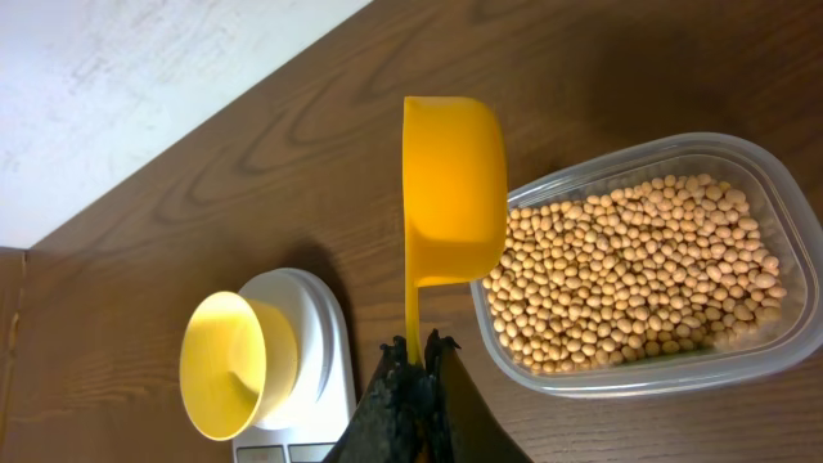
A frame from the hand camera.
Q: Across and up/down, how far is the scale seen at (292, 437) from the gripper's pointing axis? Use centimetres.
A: left: 10.3 centimetres / down: 25.0 centimetres
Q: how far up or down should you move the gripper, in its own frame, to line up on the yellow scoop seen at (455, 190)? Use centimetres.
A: up: 3.7 centimetres
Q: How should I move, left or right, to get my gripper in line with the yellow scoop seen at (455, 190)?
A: right
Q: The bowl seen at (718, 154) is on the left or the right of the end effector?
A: right
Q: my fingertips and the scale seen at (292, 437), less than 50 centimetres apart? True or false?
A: true
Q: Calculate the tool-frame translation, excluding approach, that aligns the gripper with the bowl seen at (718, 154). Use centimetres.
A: right: 15.0 centimetres / up: 2.1 centimetres
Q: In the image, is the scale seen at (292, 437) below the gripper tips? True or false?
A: true
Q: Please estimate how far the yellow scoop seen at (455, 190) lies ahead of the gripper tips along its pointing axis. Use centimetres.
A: 2.4 centimetres
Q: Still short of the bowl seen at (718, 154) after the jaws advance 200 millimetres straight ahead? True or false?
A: false
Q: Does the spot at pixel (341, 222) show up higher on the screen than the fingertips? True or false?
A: true
